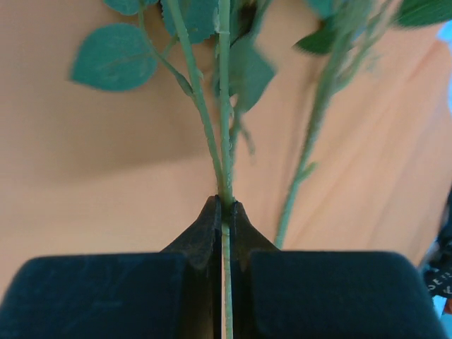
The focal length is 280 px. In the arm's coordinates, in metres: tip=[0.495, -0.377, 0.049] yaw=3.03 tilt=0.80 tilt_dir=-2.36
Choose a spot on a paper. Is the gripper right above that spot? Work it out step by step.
Paper: at (106, 176)
Spot straight below the gripper: (199, 189)
Offset right in the image ≈ -0.053 m
Offset up in the image ≈ 0.016 m
Image right, in the arm's axes = (cos(yaw), sin(yaw)) = (cos(3.03), sin(3.03)) = (-0.994, 0.111)
Image up, in the arm's axes = (-sin(yaw), cos(yaw)) = (-0.111, -0.994)
Move = offset right × image right + offset up × image up = -0.053 × (-0.994, 0.111) + 0.016 × (-0.111, -0.994) = (0.051, -0.022) m
Goal = tip + move = (0.495, -0.377) + (0.051, -0.022) = (0.546, -0.399) m
Length of the move = √(0.051² + (-0.022)²) = 0.056 m
Lined up (within 0.02 m)? 0.056 ≥ 0.02, so no
